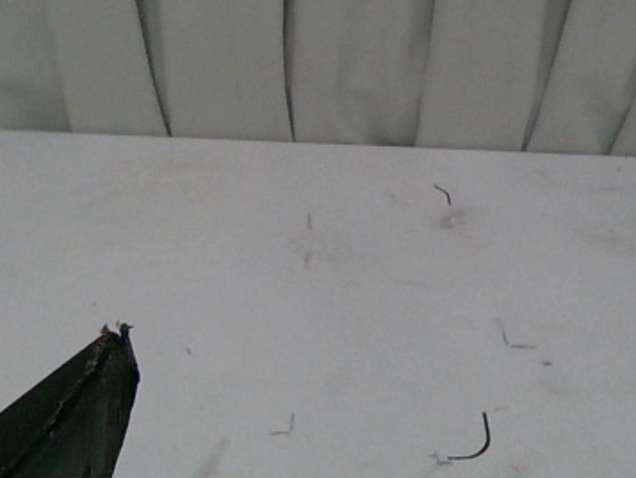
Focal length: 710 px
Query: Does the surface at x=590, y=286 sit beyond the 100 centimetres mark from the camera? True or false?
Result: false
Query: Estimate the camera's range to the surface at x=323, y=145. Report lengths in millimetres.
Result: I'd estimate 702 millimetres.
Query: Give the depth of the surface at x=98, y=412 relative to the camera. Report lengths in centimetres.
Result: The depth is 9.1 centimetres.
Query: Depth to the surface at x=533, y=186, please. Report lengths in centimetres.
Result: 64.5 centimetres.
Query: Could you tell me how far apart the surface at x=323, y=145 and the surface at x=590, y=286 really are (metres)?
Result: ~0.294 metres
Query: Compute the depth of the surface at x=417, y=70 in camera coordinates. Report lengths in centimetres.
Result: Somewhere near 64.3 centimetres.
